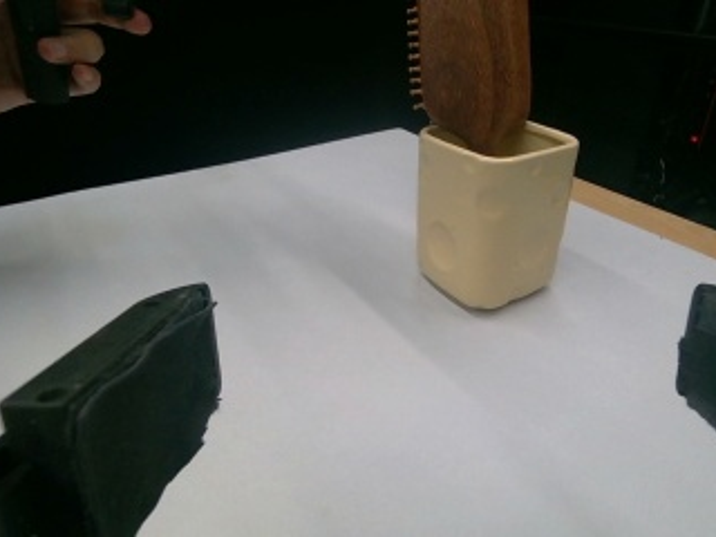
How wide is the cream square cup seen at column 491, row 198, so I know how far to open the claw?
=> roughly 95 millimeters
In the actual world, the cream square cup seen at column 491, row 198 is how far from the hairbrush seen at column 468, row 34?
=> roughly 93 millimeters
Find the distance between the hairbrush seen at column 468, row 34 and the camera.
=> roughly 275 millimeters
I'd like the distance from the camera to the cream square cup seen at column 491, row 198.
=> roughly 281 millimeters
